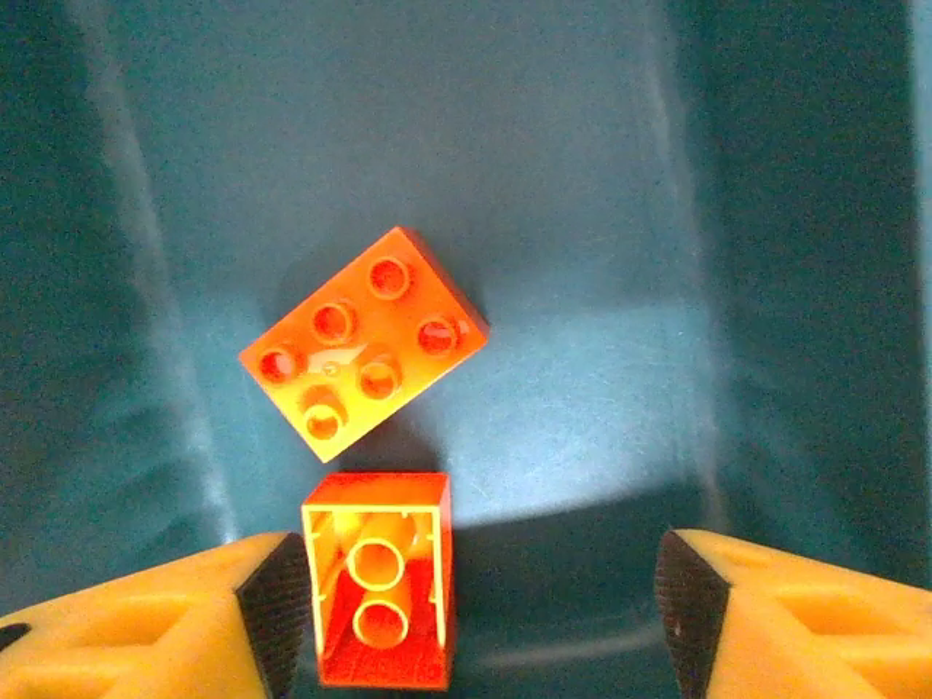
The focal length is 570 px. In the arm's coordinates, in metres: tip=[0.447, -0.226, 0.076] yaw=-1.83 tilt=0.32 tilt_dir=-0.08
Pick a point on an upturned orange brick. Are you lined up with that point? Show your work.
Upturned orange brick: pixel (377, 597)
Going straight down, the gripper lands at: (492, 455)
Error right in the picture: about -0.027 m
Error up in the picture: about -0.028 m
Picture right, in the arm's axes = (cos(yaw), sin(yaw)) = (cos(-1.83), sin(-1.83)) = (-0.256, -0.967)
Picture up, in the arm's axes = (-sin(yaw), cos(yaw)) = (0.967, -0.256)
Move = error right * picture right + error up * picture up = -0.027 * (-0.256, -0.967) + (-0.028) * (0.967, -0.256) = (-0.020, 0.033) m
New position = tip + move = (0.447, -0.226) + (-0.020, 0.033) = (0.427, -0.193) m
Distance to move = sqrt((-0.020)^2 + 0.033^2) = 0.039 m
Lined up (within 0.02 m)? 0.039 >= 0.02, so no
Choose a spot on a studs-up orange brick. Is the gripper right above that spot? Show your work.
Studs-up orange brick: pixel (363, 354)
Going straight down, the gripper lands at: (492, 455)
Error right in the picture: about -0.028 m
Error up in the picture: about 0.030 m
Picture right, in the arm's axes = (cos(yaw), sin(yaw)) = (cos(-1.83), sin(-1.83)) = (-0.256, -0.967)
Picture up, in the arm's axes = (-sin(yaw), cos(yaw)) = (0.967, -0.256)
Move = error right * picture right + error up * picture up = -0.028 * (-0.256, -0.967) + 0.030 * (0.967, -0.256) = (0.036, 0.019) m
New position = tip + move = (0.447, -0.226) + (0.036, 0.019) = (0.483, -0.207) m
Distance to move = sqrt(0.036^2 + 0.019^2) = 0.041 m
Lined up (within 0.02 m)? 0.041 >= 0.02, so no
